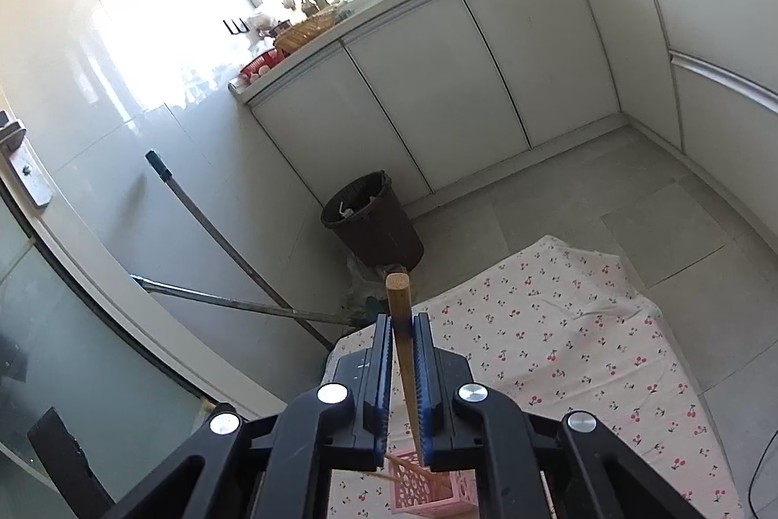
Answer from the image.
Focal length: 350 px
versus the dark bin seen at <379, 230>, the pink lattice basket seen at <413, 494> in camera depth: closer
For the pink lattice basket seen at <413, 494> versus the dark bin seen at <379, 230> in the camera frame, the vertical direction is down.
